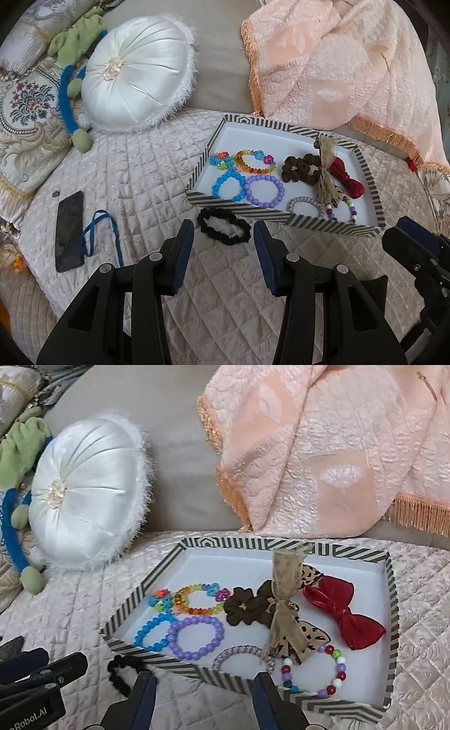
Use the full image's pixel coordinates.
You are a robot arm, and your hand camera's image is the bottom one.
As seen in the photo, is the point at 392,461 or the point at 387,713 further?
the point at 392,461

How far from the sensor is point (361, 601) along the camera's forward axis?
12.12 inches

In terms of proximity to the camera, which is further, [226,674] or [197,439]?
[197,439]

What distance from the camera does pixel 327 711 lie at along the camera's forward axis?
7.51 inches

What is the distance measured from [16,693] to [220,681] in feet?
0.596

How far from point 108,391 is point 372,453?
2.011 feet

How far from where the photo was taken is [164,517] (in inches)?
25.91

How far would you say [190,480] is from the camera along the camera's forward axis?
22.95 inches

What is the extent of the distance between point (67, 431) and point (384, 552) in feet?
2.219

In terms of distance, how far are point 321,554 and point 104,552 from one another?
0.411 meters

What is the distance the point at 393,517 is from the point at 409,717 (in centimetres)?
31.5

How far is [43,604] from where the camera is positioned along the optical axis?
48.1 centimetres

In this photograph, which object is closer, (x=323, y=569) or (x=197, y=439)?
(x=323, y=569)

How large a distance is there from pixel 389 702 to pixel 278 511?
380 mm

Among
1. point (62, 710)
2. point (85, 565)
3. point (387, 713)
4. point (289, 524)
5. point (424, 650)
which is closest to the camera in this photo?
point (62, 710)

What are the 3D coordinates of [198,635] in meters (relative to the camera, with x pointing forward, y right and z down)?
(0.313, -0.032, 0.105)

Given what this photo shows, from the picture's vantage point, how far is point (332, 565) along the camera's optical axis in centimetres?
37.3

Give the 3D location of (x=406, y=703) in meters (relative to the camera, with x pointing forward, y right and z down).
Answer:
(0.184, 0.179, 0.131)

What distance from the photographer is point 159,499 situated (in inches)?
25.01

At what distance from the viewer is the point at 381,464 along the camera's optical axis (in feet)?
1.171

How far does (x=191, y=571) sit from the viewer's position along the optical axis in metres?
0.437

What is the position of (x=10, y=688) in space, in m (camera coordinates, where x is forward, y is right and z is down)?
(0.100, -0.120, 0.071)

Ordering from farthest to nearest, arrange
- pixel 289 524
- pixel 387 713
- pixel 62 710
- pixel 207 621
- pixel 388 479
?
pixel 289 524 > pixel 388 479 > pixel 207 621 > pixel 387 713 > pixel 62 710
